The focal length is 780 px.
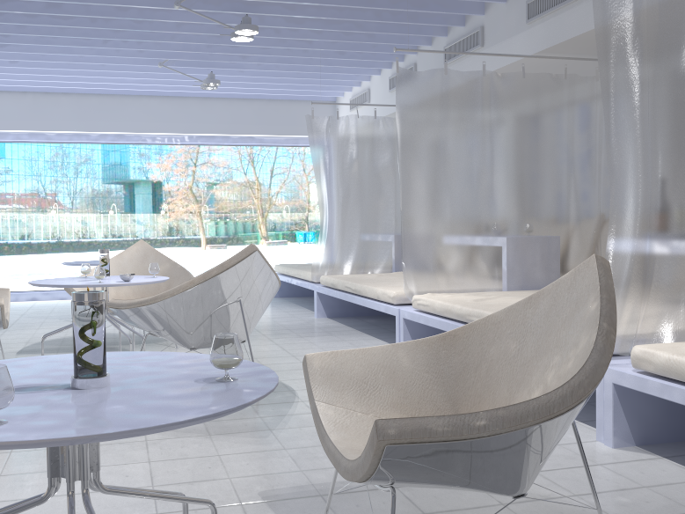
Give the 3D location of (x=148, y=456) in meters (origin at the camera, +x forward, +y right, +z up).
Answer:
(2.88, -0.72, -0.74)

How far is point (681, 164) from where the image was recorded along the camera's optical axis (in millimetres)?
3027

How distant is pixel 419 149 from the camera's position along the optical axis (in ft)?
16.6

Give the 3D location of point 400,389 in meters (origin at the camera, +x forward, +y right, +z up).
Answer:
(2.24, 0.17, -0.38)

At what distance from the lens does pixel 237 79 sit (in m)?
8.65

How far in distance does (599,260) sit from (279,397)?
2.20 metres

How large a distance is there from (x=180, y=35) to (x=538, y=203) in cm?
346

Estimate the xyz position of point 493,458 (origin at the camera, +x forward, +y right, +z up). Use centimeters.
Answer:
(159, 31, -41)

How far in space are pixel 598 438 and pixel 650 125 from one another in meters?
1.22

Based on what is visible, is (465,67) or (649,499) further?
(465,67)

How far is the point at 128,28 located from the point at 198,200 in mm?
5205

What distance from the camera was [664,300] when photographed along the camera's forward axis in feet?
9.96

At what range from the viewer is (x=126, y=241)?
1112 cm

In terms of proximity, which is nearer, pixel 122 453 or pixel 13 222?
pixel 122 453

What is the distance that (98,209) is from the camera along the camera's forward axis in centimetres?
1100

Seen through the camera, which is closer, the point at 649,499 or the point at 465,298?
the point at 649,499

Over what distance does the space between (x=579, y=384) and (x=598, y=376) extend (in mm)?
61

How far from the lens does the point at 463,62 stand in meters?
6.41

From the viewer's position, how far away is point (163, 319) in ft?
12.9

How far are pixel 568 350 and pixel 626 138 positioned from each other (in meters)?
1.38

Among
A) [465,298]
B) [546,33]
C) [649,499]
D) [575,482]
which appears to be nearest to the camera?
[649,499]

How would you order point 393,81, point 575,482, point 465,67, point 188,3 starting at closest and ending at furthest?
point 575,482 → point 188,3 → point 465,67 → point 393,81

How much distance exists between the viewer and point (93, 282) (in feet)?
14.7
